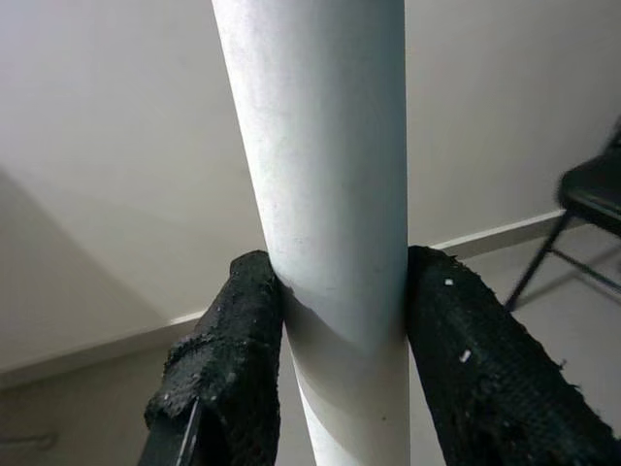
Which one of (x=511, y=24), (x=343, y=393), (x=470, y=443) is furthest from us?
(x=511, y=24)

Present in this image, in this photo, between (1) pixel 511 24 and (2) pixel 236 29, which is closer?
(2) pixel 236 29

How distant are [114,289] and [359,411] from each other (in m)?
0.930

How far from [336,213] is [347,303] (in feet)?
0.065

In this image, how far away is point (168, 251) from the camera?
86.4 cm

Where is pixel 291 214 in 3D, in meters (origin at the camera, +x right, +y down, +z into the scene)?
(-0.004, -0.004, 0.074)

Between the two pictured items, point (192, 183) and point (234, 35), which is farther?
point (192, 183)

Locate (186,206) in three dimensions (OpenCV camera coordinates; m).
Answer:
(-0.263, -0.062, 0.811)

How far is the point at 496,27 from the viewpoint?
0.759 m

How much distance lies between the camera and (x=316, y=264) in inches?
3.02

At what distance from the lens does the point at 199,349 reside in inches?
2.44

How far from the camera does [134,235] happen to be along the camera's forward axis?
2.720ft

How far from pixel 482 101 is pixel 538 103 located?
0.132 m

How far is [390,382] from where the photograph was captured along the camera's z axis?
0.314 feet

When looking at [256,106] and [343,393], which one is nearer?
[256,106]

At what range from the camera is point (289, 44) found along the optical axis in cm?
6.1

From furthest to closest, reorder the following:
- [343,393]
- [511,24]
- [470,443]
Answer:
[511,24] → [343,393] → [470,443]

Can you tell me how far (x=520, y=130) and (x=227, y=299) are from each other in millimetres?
952

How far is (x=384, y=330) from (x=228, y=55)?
0.207ft

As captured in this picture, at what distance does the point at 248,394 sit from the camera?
6.0cm

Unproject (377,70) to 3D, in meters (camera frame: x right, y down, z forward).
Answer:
(0.010, -0.027, 0.065)

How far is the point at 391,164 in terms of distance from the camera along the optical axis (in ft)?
0.240

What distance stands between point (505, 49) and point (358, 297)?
87.8 centimetres
